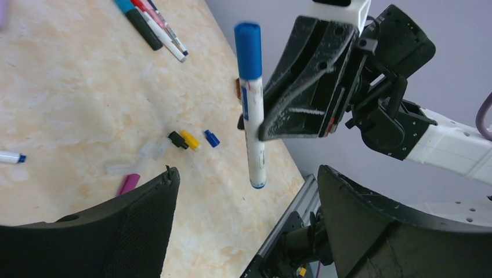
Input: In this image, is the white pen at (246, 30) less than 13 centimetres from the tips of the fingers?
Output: yes
